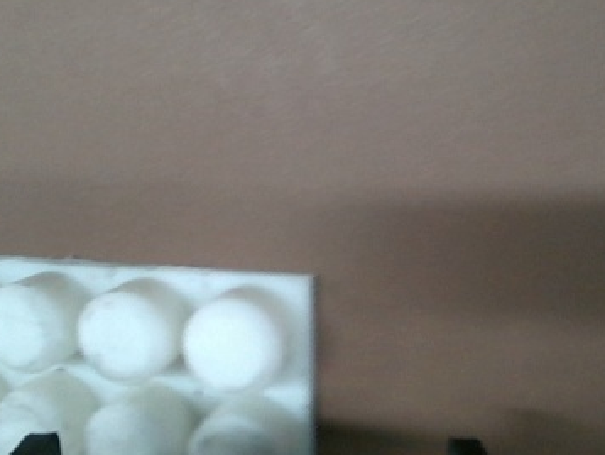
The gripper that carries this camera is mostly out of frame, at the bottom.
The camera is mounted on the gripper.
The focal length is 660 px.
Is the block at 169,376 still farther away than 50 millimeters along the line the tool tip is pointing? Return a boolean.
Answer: False
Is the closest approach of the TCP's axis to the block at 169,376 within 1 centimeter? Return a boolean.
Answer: False
